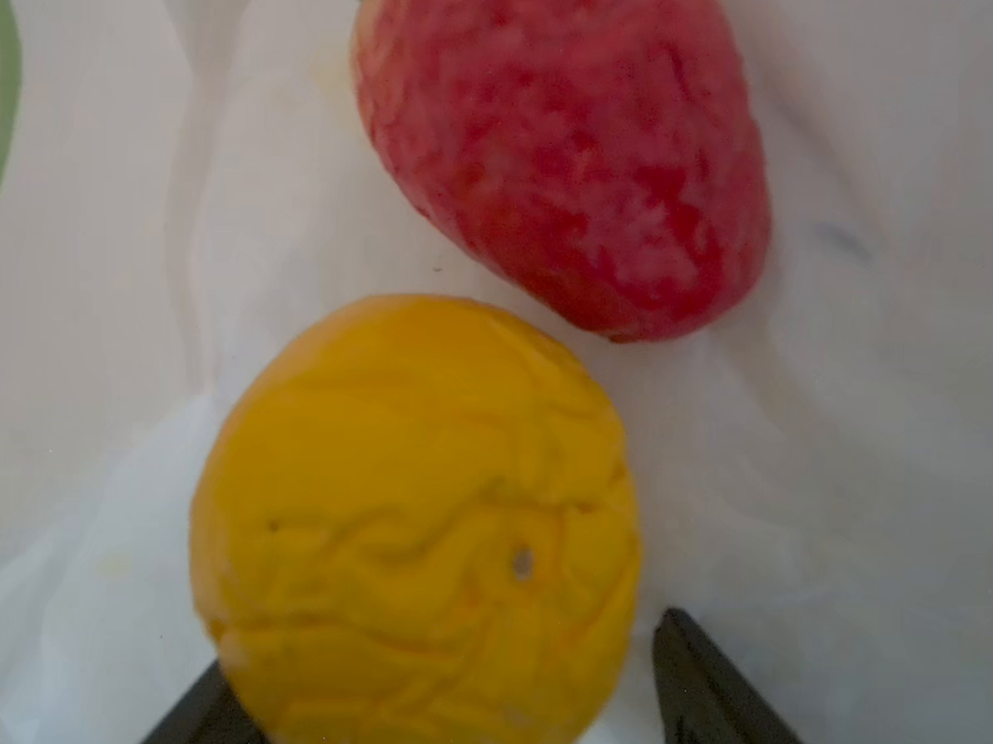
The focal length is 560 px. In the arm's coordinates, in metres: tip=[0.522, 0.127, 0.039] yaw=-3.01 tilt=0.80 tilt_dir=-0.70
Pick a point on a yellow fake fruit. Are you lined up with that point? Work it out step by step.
Yellow fake fruit: pixel (421, 614)
Spot straight below the gripper: (462, 640)
Gap right in the image ≈ 0.014 m, after correcting for the viewing angle (in raw pixels, the point is left of the landing spot)
Gap up in the image ≈ 0.016 m
Image right, in the arm's axes = (cos(yaw), sin(yaw)) = (cos(-3.01), sin(-3.01)) = (-0.991, -0.131)
Image up, in the arm's axes = (-sin(yaw), cos(yaw)) = (0.131, -0.991)
Move = gap right · image right + gap up · image up = 0.014 · (-0.991, -0.131) + 0.016 · (0.131, -0.991) = (-0.012, -0.018) m
Target = tip + move = (0.522, 0.127) + (-0.012, -0.018) = (0.510, 0.109) m
Distance to move = √((-0.012)² + (-0.018)²) = 0.022 m
Lined up (within 0.02 m)? 0.022 ≥ 0.02, so no
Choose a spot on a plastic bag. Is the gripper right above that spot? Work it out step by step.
Plastic bag: pixel (943, 468)
Spot straight below the gripper: (462, 640)
Gap right in the image ≈ 0.066 m
Gap up in the image ≈ 0.030 m
Image right, in the arm's axes = (cos(yaw), sin(yaw)) = (cos(-3.01), sin(-3.01)) = (-0.991, -0.131)
Image up, in the arm's axes = (-sin(yaw), cos(yaw)) = (0.131, -0.991)
Move = gap right · image right + gap up · image up = 0.066 · (-0.991, -0.131) + 0.030 · (0.131, -0.991) = (-0.061, -0.038) m
Target = tip + move = (0.522, 0.127) + (-0.061, -0.038) = (0.461, 0.089) m
Distance to move = √((-0.061)² + (-0.038)²) = 0.072 m
Lined up (within 0.02 m)? 0.072 ≥ 0.02, so no
